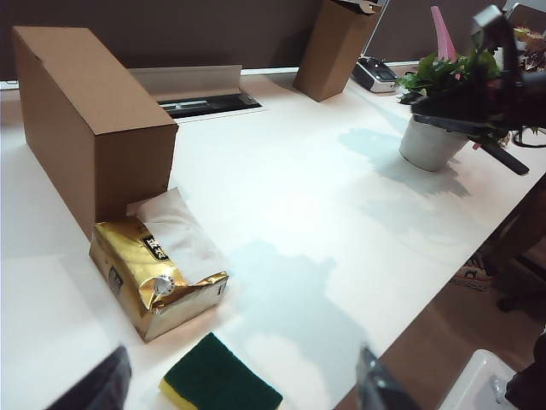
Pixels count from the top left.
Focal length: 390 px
<question>Suppose the tissue pack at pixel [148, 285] gets bumped leftward in the photo. Does that move it toward the centre?</question>
<answer>No</answer>
<question>Which way should the tissue pack be pushed to move it toward the nearest side edge of the photo, left or right?</question>
<answer>Left</answer>
<question>Were the photo printed and hung upside down on a wall, which of the sponge or the tissue pack would be seen nearer the floor?</question>
<answer>The tissue pack</answer>
